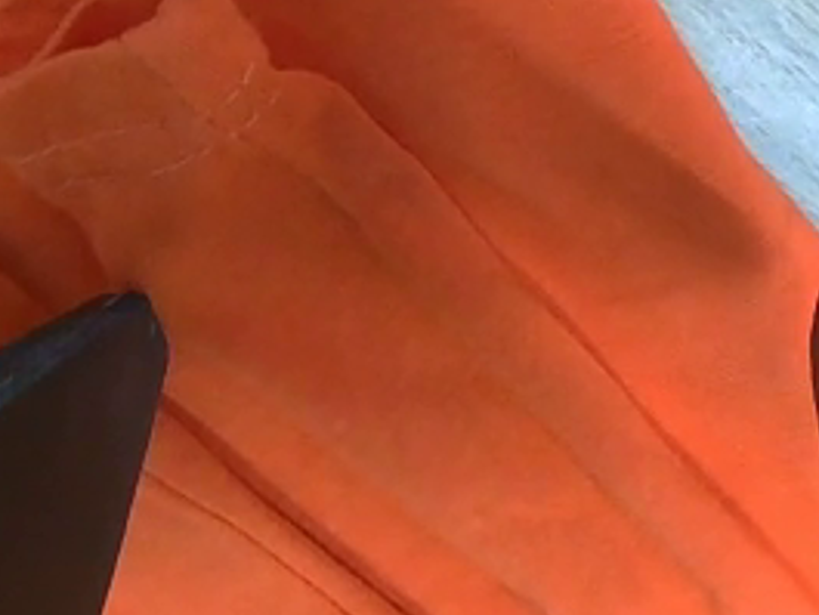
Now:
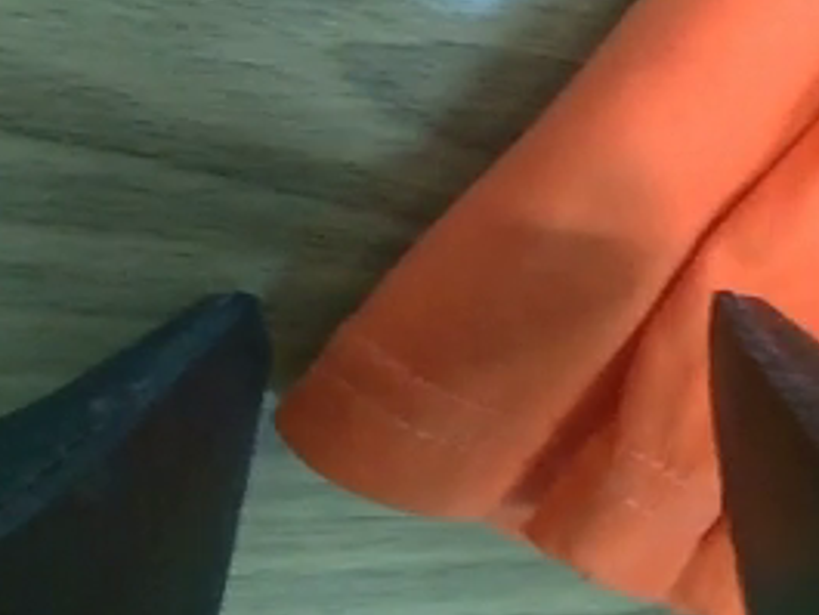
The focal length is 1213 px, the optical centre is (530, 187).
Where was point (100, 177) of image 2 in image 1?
out of view
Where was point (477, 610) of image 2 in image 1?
out of view
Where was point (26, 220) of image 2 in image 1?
out of view
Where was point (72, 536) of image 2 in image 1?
on the gripper
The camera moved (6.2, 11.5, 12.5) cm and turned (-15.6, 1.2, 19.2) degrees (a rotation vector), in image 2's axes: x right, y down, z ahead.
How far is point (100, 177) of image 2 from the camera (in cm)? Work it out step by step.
Match in image 1: out of view, so can't triangulate
Depth by eye ≈ 13.6 cm
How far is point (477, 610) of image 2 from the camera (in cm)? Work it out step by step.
Match in image 1: out of view, so can't triangulate
Depth by eye ≈ 19.3 cm
